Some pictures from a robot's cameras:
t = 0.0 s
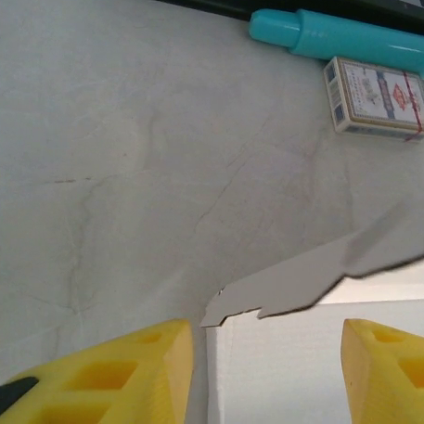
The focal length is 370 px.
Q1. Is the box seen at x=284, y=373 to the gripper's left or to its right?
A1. Right

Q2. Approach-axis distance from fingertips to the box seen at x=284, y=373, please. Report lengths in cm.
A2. 7.3 centimetres

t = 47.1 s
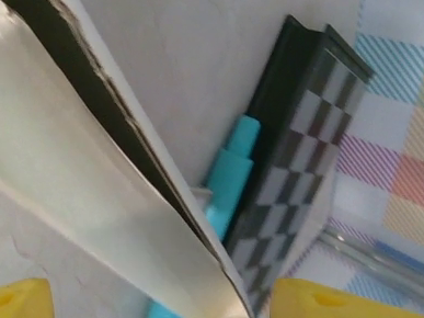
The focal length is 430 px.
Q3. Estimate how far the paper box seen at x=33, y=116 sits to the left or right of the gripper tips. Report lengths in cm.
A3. Left: 2.5 centimetres

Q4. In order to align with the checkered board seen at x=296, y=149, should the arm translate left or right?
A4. Right

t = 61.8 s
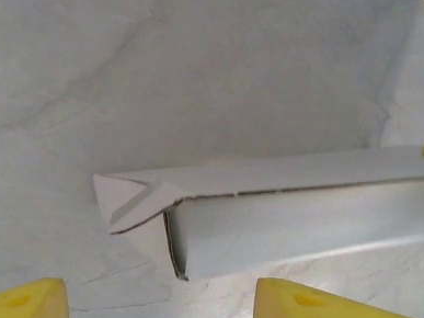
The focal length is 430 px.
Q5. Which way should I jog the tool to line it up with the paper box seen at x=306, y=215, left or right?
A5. Right

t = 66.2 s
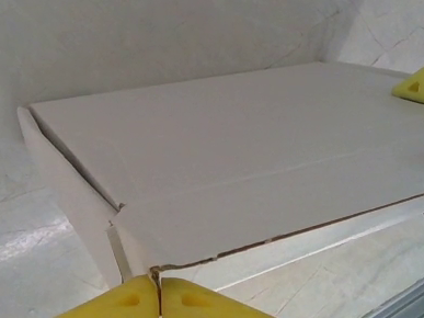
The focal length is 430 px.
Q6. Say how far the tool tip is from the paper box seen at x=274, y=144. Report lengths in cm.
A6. 7.1 centimetres

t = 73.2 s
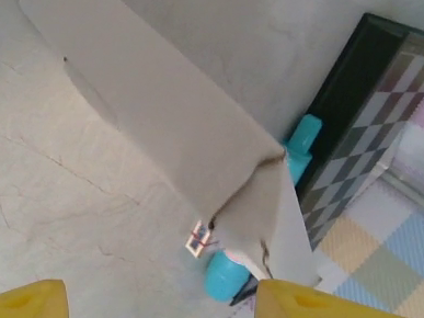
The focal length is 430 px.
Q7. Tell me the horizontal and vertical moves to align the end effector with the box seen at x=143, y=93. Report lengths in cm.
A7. Left: 0.6 centimetres / up: 2.3 centimetres

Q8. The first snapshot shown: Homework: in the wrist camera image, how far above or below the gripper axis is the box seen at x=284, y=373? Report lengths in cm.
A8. Down: 10.3 centimetres

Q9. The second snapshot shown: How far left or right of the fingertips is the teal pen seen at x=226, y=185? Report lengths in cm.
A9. Right: 6.2 centimetres

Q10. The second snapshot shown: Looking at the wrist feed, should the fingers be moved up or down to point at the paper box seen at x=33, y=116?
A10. Up

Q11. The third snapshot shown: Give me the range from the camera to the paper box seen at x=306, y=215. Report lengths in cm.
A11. 13.5 centimetres

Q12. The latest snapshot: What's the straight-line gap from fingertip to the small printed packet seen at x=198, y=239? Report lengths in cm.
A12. 33.8 centimetres

